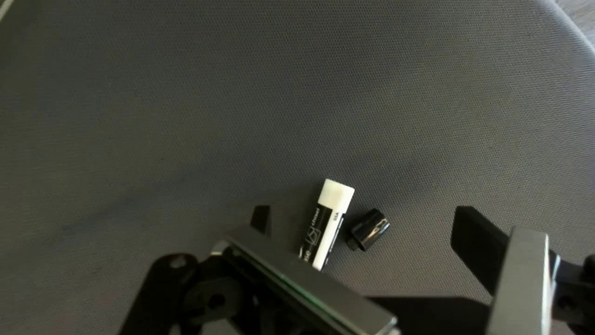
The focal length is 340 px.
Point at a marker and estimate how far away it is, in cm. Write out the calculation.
Pixel: (335, 197)
Opposite edges: (311, 219), (338, 230)
Apparent span = √((338 - 311)² + (230 - 219)²) = 29 px
Real span ≈ 1.9 cm
Distance = focal length · real span / apparent span = 340 · 1.9 / 29 = 22.3 cm
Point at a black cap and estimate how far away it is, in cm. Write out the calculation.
Pixel: (373, 224)
Opposite edges: (350, 248), (382, 214)
Apparent span = √((382 - 350)² + (248 - 214)²) = 47 px
Real span ≈ 3.1 cm
Distance = focal length · real span / apparent span = 340 · 3.1 / 47 = 22.4 cm
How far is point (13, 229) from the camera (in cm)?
16.9
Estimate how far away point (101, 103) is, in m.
0.18
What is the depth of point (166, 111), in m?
0.18
